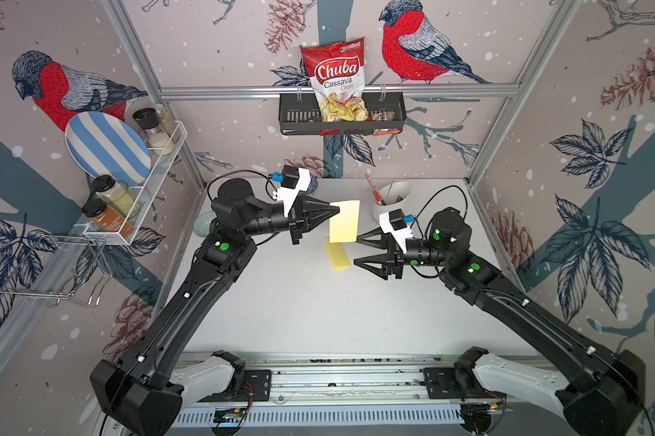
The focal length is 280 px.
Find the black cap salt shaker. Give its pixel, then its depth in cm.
(161, 145), 84.7 cm
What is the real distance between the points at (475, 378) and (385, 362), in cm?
24.7
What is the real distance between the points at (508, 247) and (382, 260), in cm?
74.6
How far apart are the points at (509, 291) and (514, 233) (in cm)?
63.5
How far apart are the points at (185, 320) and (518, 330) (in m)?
0.545
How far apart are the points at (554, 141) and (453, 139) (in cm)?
37.1
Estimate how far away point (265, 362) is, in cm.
81.7
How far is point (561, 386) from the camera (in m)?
0.477
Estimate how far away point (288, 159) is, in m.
1.210
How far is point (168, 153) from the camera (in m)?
0.869
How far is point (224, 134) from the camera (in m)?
1.108
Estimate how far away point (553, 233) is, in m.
0.847
